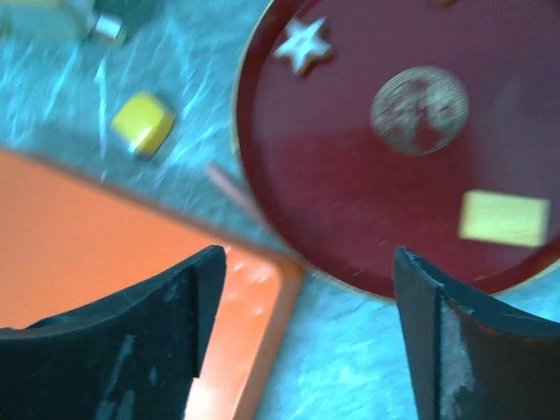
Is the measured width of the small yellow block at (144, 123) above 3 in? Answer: Nope
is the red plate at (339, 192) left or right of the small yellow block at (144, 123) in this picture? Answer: Right
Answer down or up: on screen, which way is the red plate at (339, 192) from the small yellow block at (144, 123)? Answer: Down
